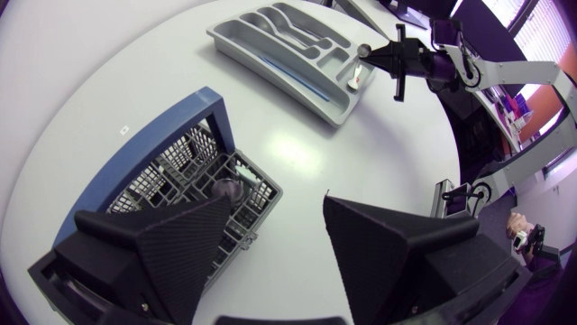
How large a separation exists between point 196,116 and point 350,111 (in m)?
0.33

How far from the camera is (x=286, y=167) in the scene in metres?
0.33

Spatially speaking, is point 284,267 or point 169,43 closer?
point 284,267

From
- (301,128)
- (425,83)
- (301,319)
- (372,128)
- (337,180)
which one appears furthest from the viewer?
(425,83)

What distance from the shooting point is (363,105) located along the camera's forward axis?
436 millimetres

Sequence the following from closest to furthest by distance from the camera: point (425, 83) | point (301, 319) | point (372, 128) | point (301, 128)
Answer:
point (301, 319) < point (301, 128) < point (372, 128) < point (425, 83)

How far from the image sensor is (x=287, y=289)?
246 millimetres

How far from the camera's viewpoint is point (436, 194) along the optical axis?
35.6 centimetres

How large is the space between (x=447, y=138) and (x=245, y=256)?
62.0 cm

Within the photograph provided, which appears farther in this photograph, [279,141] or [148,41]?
[148,41]

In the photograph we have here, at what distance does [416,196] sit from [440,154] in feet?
0.59

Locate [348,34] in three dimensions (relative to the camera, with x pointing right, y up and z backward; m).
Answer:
(0.230, 0.378, -0.587)

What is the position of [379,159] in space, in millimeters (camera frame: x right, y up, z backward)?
(199, -24, -376)

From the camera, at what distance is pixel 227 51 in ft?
1.35

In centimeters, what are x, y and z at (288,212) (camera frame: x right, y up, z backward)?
(1.3, -10.0, -30.1)

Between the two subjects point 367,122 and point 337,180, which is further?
point 367,122

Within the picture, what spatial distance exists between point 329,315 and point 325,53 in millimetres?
514

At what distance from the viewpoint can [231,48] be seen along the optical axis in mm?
379

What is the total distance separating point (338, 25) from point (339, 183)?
565 millimetres

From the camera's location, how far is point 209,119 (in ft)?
0.45

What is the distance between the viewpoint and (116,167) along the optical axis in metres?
0.08

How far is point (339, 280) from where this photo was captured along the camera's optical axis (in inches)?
10.31

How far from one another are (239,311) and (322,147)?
0.30m
